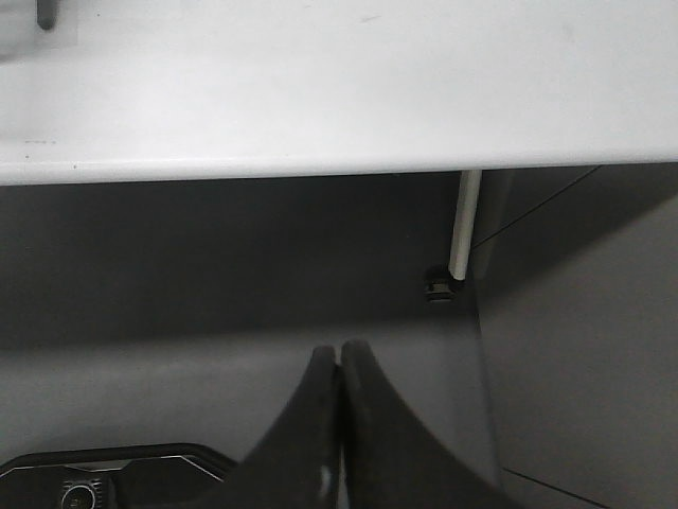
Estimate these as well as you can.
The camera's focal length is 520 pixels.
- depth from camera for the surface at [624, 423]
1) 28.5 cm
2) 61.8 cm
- 2
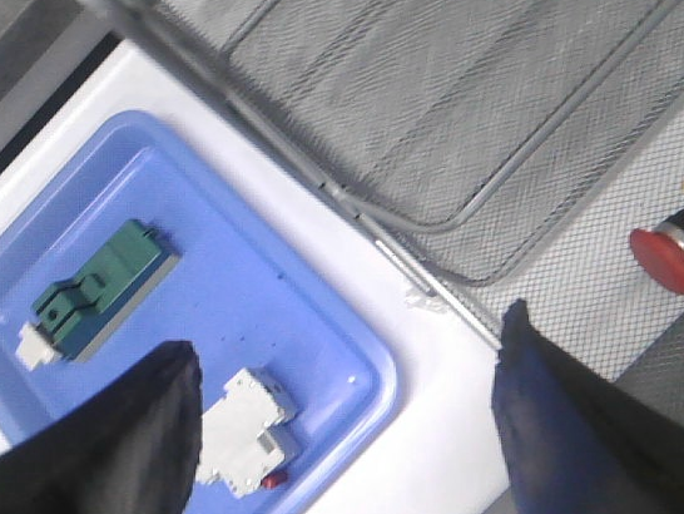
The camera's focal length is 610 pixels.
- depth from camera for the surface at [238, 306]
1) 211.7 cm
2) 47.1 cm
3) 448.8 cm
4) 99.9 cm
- 2
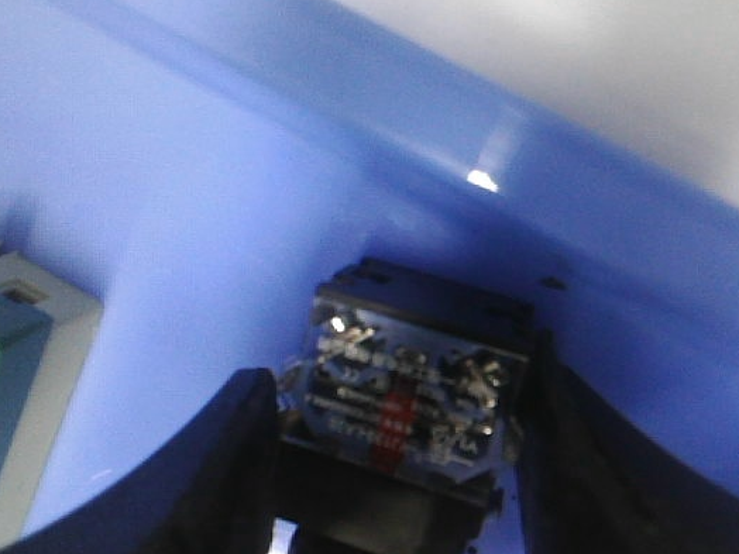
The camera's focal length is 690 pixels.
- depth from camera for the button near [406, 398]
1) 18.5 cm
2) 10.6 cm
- 2
